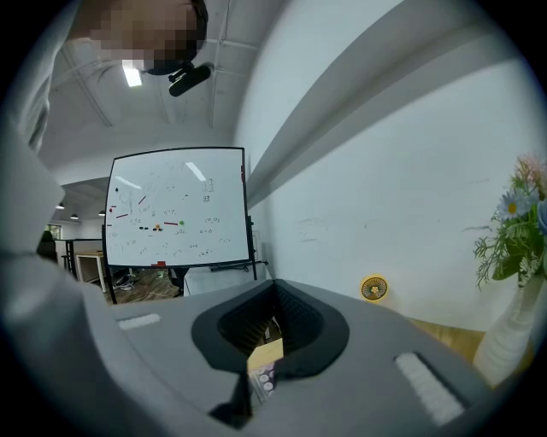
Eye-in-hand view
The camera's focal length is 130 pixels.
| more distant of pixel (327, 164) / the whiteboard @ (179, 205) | whiteboard @ (179, 205) |
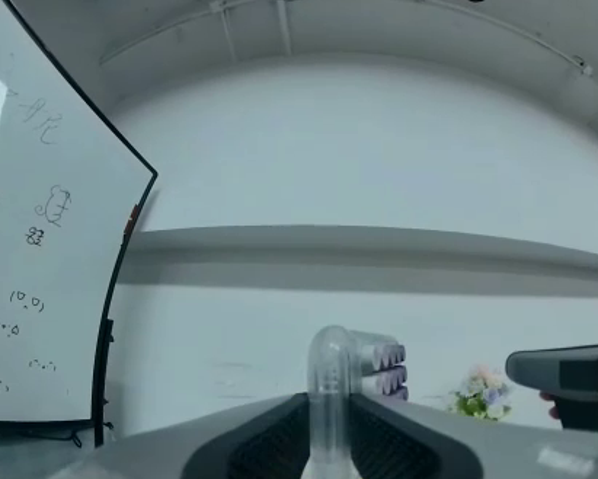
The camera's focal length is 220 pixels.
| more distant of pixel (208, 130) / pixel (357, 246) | pixel (208, 130) |
